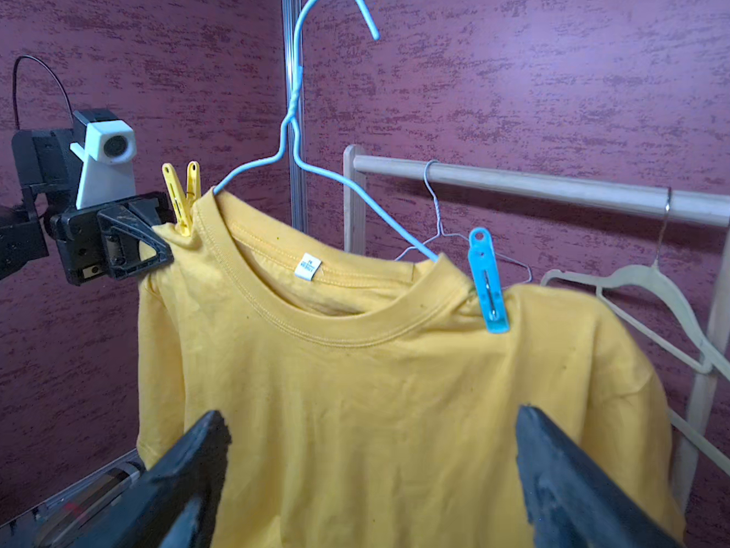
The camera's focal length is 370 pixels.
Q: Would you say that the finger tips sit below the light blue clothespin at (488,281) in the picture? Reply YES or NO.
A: YES.
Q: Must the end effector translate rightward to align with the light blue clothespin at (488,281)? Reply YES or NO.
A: YES
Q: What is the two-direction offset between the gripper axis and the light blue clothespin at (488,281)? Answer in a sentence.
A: The sideways and vertical offset from the gripper's axis to the light blue clothespin at (488,281) is 67 mm to the right and 34 mm down.
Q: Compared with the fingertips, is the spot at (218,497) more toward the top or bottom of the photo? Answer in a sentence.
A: The spot at (218,497) is nearer the bottom of the photo than the fingertips.
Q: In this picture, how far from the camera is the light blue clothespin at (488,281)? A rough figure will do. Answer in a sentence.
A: In this image, the depth of the light blue clothespin at (488,281) is roughly 209 mm.
